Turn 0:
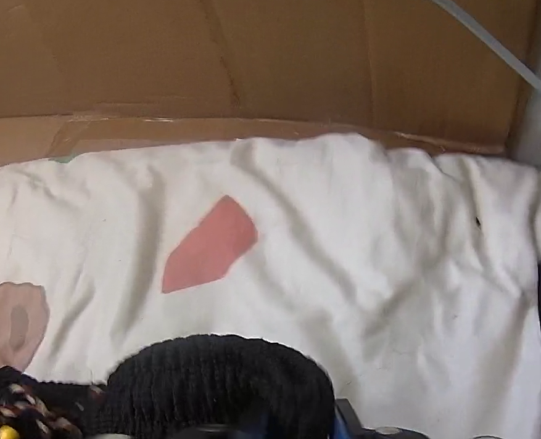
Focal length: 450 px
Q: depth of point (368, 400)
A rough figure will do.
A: 23 cm
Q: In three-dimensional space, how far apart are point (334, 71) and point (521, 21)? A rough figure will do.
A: 14 cm
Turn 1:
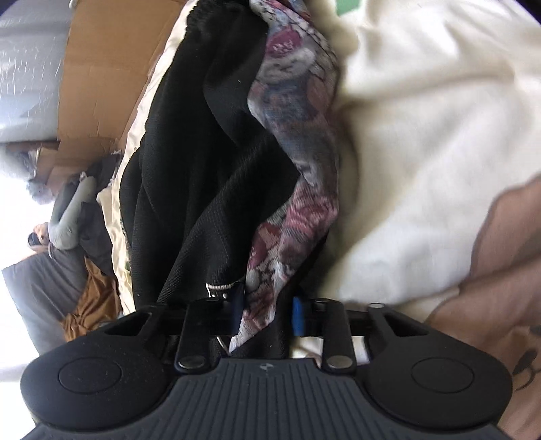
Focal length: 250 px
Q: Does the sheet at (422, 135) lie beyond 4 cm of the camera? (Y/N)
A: Y
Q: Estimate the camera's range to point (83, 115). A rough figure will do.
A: 50 cm
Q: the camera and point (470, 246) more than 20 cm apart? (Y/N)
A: N
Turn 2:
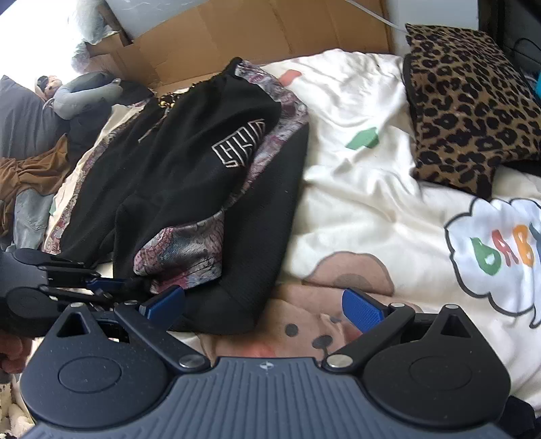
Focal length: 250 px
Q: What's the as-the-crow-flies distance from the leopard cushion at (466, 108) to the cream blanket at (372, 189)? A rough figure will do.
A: 16 cm
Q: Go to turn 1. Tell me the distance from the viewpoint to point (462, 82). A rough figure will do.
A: 7 cm
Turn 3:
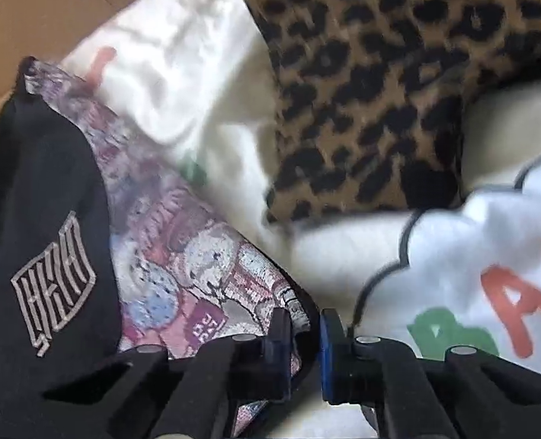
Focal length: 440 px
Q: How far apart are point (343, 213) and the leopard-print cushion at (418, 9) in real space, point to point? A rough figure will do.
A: 11 cm
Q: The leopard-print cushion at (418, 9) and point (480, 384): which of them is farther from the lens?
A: the leopard-print cushion at (418, 9)
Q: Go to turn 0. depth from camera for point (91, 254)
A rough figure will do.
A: 33 cm
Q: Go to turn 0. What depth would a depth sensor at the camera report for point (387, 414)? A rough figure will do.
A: 22 cm
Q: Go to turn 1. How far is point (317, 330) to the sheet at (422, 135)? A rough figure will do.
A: 10 cm
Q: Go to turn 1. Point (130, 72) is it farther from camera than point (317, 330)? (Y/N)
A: Y
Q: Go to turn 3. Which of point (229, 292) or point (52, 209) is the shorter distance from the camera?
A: point (229, 292)
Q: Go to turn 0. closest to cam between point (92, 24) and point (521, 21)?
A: point (521, 21)
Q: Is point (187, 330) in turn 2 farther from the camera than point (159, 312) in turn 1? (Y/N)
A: Y
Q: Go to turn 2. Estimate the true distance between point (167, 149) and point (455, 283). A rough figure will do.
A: 42 cm
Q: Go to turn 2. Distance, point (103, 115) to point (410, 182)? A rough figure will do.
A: 77 cm
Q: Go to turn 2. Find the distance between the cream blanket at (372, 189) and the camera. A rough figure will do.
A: 23 cm
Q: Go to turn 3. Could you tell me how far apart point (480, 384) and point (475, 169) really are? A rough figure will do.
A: 13 cm
